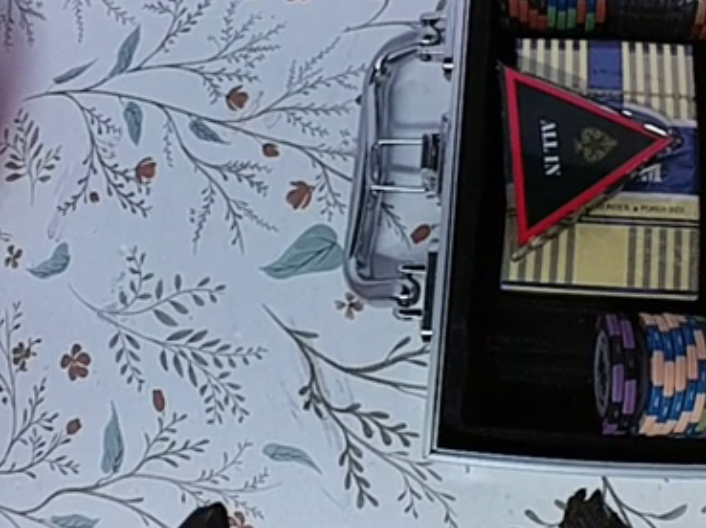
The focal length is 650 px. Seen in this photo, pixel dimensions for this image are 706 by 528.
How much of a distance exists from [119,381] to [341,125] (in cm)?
14.5

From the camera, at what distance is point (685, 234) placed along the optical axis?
19.0cm

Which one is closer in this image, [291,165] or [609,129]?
[609,129]

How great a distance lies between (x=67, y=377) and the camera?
0.278 meters

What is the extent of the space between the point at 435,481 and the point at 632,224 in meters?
0.114

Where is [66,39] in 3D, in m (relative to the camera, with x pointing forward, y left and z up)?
(0.313, 0.156, 0.117)

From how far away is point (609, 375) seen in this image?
0.182 metres

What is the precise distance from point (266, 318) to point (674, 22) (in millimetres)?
190

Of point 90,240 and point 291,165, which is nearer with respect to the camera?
point 291,165

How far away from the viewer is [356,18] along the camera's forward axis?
26.7 centimetres

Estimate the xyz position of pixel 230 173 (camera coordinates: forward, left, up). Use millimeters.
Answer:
(271, 52, 38)

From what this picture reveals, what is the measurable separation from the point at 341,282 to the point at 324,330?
0.020m

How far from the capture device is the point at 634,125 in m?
0.191

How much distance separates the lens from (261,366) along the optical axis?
0.832ft

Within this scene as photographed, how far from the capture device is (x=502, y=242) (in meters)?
0.207

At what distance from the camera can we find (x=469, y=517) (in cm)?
22.3

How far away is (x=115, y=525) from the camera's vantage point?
26.0 centimetres

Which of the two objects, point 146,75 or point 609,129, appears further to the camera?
point 146,75

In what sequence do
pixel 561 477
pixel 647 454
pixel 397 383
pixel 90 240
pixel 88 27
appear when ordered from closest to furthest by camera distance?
pixel 647 454 < pixel 561 477 < pixel 397 383 < pixel 90 240 < pixel 88 27

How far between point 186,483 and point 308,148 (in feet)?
0.482

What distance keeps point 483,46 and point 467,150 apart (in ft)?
0.124

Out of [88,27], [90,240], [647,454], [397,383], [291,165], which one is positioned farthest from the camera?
[88,27]

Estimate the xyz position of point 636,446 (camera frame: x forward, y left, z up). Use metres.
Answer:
(0.186, -0.087, -0.059)
